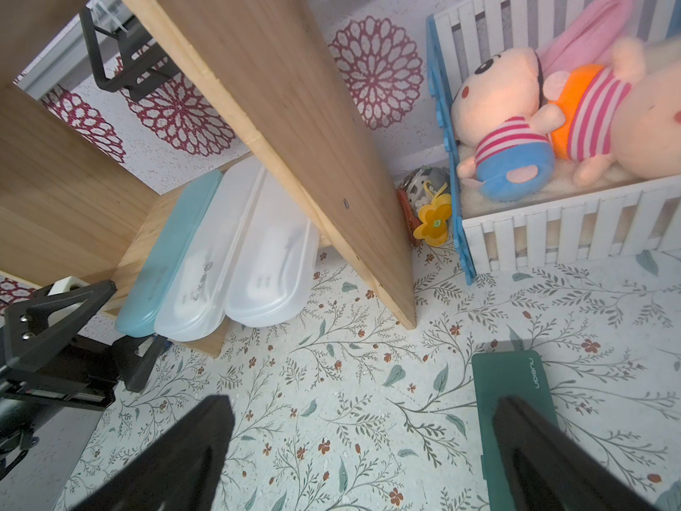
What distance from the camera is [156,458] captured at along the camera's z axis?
0.072m

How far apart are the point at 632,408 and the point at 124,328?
1.627 ft

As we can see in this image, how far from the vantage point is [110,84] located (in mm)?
426

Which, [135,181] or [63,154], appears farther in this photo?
[135,181]

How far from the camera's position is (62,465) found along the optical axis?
2.181ft

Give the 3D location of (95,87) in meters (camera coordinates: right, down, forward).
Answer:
(-0.460, -0.298, 0.575)

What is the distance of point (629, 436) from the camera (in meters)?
0.235

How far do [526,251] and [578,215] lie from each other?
68 millimetres

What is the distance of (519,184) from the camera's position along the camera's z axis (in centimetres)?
30.1

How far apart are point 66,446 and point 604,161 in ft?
3.511

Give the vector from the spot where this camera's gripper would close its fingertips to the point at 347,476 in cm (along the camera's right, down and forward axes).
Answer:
(0.2, 19.2, 24.3)

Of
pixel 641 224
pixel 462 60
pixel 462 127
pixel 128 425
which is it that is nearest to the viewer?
pixel 641 224

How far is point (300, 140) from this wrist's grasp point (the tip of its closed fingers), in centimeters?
18.1

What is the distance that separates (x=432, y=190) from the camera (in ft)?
1.344

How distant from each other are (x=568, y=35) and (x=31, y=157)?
0.696 meters

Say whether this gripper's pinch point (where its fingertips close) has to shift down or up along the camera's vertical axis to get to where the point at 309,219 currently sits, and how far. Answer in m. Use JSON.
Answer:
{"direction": "up", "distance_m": 0.077}

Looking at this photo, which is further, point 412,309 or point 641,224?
point 412,309

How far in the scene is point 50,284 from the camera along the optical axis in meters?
0.373

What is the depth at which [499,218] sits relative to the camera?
0.976 ft

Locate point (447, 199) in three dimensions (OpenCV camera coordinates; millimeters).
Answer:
(157, -77, 403)

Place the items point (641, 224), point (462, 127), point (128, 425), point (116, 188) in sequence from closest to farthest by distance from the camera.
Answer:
point (641, 224) → point (462, 127) → point (116, 188) → point (128, 425)

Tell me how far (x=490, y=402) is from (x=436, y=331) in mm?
101

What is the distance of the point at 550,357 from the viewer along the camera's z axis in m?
0.293

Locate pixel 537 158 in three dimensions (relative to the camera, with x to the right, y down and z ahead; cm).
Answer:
(21.6, -9.9, 29.3)

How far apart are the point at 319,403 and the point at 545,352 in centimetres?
29.0

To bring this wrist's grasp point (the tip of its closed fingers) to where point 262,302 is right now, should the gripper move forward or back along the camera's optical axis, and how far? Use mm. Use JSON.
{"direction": "forward", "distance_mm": 122}

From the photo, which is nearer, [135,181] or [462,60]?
[462,60]
